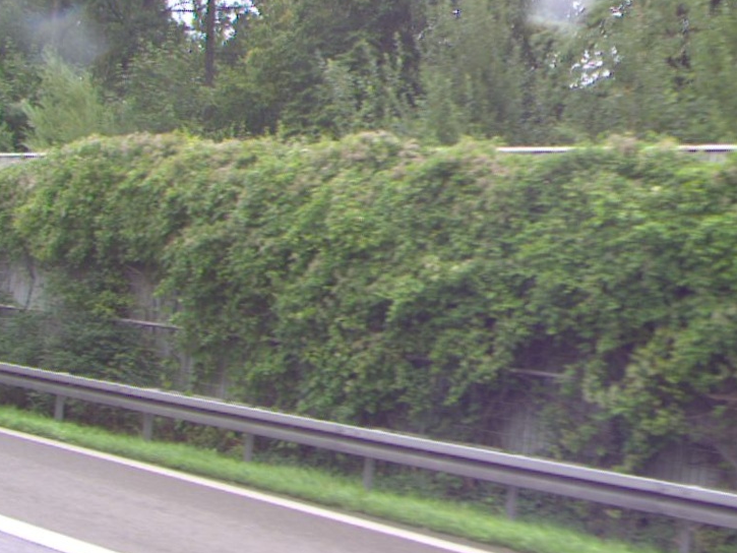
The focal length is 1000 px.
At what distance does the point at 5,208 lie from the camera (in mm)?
19331

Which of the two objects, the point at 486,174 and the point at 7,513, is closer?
the point at 7,513

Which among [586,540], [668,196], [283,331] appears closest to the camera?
[586,540]

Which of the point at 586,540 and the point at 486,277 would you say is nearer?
the point at 586,540

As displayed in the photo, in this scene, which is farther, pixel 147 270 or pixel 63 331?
pixel 63 331

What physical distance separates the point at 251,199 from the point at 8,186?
6.19m

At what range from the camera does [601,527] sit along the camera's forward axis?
37.3ft

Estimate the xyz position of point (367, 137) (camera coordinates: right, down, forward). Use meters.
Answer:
(0.03, -1.86, 14.60)

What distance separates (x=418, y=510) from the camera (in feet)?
33.4

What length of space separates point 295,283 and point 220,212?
165cm

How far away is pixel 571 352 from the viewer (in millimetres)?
12114

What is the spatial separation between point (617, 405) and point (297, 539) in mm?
4144

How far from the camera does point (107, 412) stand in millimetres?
17497

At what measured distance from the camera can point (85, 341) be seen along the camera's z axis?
17.5 meters

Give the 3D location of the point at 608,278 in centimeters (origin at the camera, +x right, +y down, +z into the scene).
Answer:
(265, 0, 1090)

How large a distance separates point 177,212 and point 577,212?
263 inches

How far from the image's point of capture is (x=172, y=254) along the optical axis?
15.8m

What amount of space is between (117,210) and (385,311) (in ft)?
18.9

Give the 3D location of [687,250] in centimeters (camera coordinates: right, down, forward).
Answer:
(340, -28, 1041)

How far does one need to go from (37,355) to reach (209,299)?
4.70m

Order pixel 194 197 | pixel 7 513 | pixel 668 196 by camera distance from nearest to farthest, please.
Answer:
pixel 7 513 → pixel 668 196 → pixel 194 197

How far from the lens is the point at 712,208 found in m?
10.6

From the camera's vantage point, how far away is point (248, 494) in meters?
10.8
